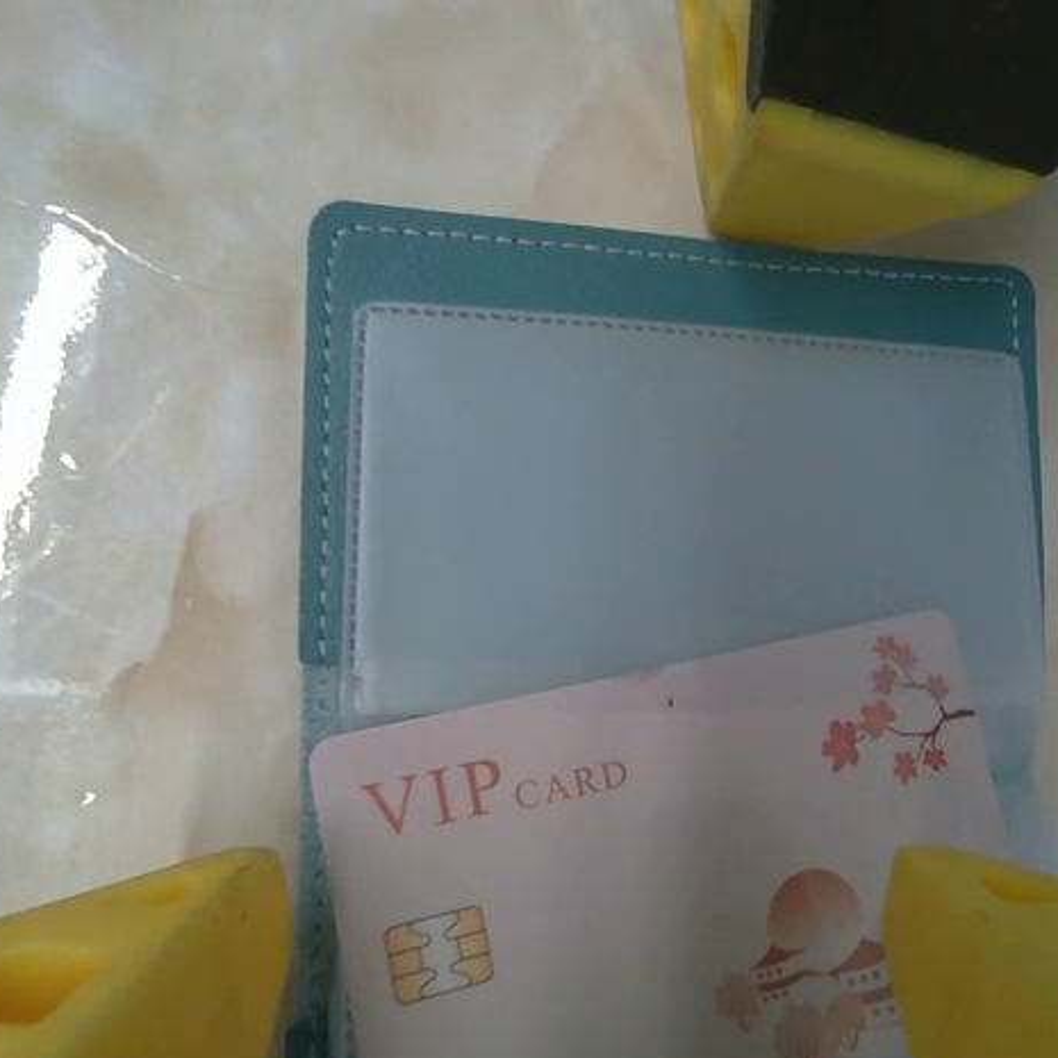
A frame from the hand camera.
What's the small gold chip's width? That'd be about 12mm.
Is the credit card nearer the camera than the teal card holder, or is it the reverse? The credit card.
